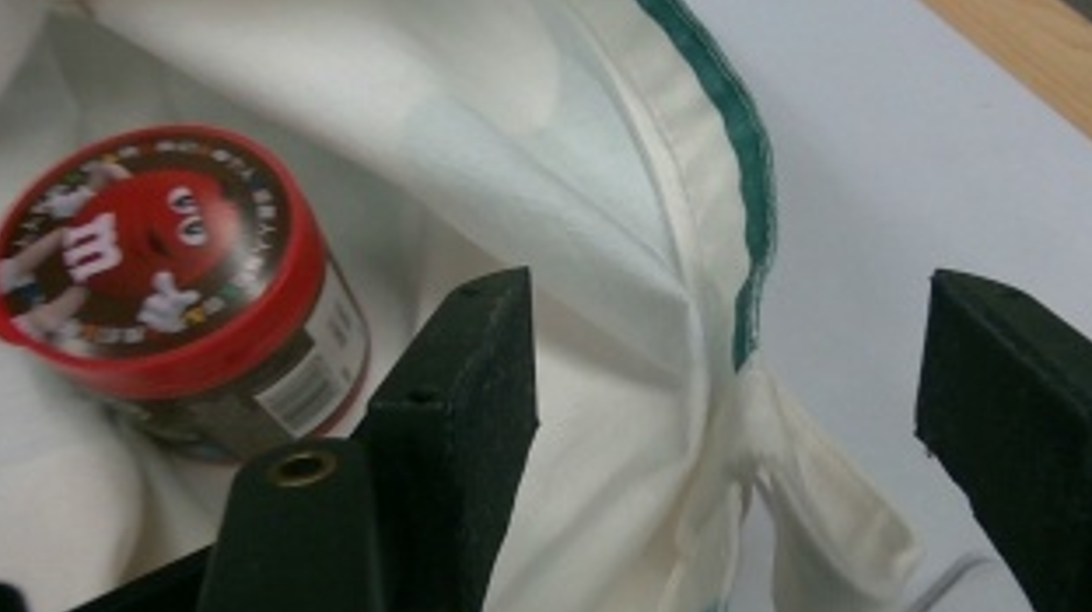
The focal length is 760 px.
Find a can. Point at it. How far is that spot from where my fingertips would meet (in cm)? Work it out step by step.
Where the fingertips would meet: pixel (723, 334), depth ~ 11.2 cm
Can: pixel (166, 285), depth ~ 16.0 cm
Ahead = object depth - fingertip depth = 16.0 - 11.2 = 4.8 cm
Right of the fingertips ~ -11.4 cm
Down from the fingertips ~ -0.7 cm
Distance = sqrt(ahead**2 + right**2 + down**2) = sqrt(4.8**2 + (-11.4)**2 + (-0.7)**2) = 12.4 cm
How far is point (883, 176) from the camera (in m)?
0.296
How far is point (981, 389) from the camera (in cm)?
8.9
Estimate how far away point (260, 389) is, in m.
0.181
